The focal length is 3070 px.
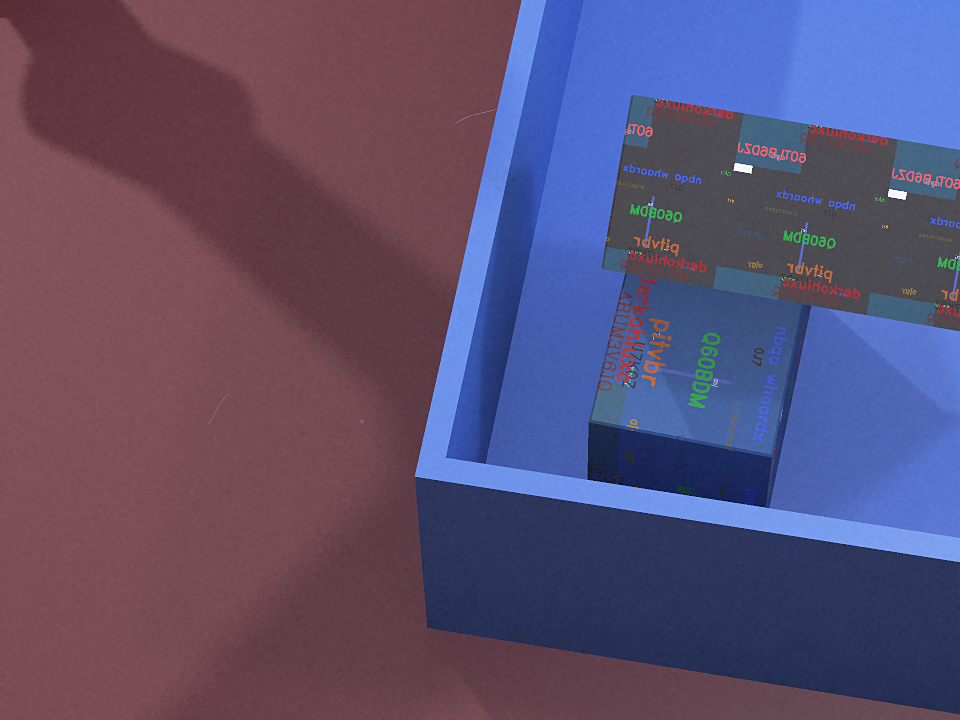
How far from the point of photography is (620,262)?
1.057 metres

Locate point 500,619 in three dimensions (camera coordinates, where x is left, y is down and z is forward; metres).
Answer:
(-0.008, 0.095, 1.126)

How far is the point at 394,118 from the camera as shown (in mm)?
1261

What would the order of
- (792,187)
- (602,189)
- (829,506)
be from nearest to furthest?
1. (792,187)
2. (829,506)
3. (602,189)

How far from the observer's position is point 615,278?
1.217 meters

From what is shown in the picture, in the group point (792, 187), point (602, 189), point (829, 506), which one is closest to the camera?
point (792, 187)

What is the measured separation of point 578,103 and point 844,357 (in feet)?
0.521

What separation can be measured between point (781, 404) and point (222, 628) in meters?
0.227

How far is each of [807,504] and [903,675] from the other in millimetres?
89

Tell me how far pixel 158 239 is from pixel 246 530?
138 millimetres

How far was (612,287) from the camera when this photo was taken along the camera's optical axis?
1215 mm

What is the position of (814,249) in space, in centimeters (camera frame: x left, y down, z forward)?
(-11.5, -3.8, 105.1)

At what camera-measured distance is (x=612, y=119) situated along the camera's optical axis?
4.118 feet

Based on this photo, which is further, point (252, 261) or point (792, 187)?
point (252, 261)

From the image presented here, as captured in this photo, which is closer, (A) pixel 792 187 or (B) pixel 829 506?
(A) pixel 792 187

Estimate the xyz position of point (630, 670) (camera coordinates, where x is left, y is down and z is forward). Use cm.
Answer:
(-5.6, 11.5, 113.4)

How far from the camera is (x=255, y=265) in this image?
4.025 feet

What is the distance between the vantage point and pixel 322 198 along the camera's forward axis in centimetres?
124.2

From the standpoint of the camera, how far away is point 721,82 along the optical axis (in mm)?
1263

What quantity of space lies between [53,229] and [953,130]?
0.367m

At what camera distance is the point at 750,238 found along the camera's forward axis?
1.053 m

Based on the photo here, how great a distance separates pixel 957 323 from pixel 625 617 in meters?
0.163
